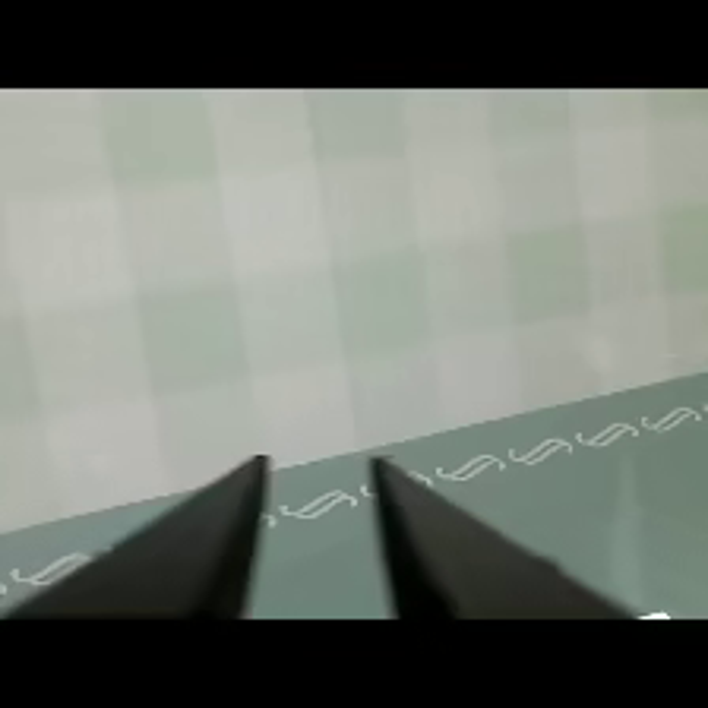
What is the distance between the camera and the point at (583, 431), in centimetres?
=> Its depth is about 34.7 cm.
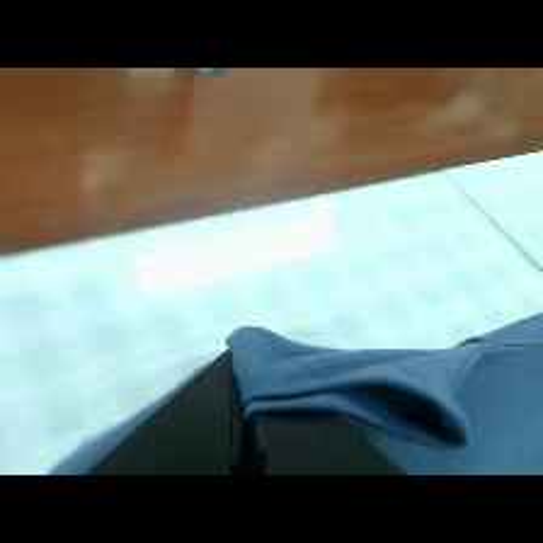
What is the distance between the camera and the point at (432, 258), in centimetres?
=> Its depth is about 89.9 cm.
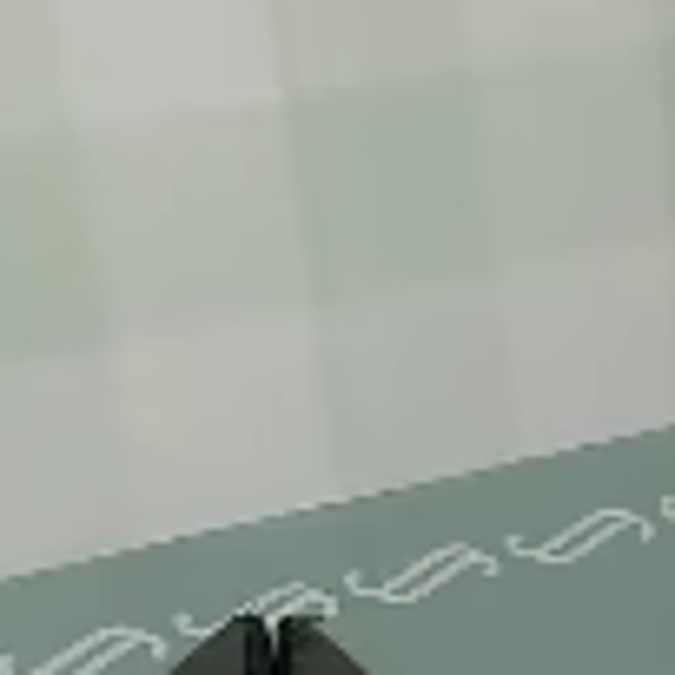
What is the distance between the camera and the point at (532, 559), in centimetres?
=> Its depth is about 32.6 cm.
